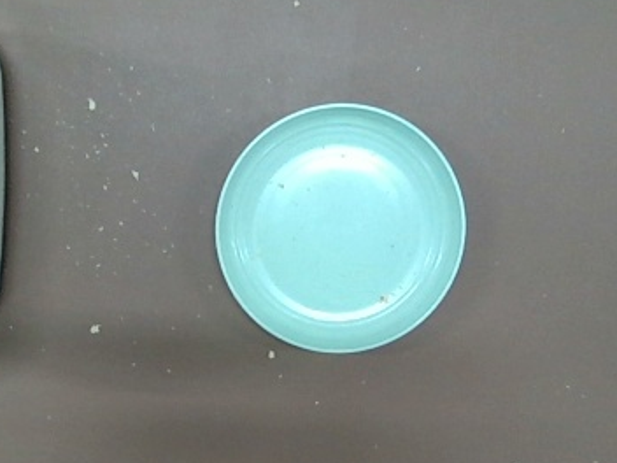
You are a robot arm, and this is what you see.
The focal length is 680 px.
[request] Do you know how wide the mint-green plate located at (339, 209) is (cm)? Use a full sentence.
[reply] The mint-green plate located at (339, 209) has a width of 19.9 cm.
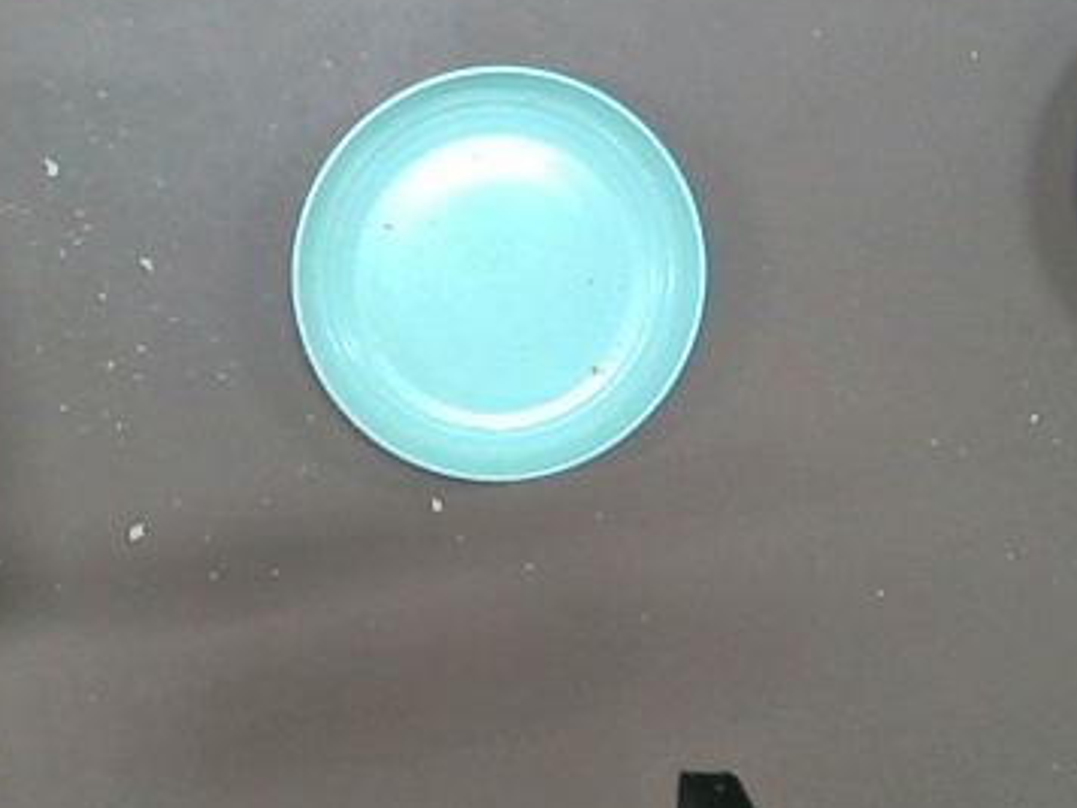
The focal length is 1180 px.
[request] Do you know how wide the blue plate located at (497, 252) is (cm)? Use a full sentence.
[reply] The blue plate located at (497, 252) has a width of 19.8 cm.
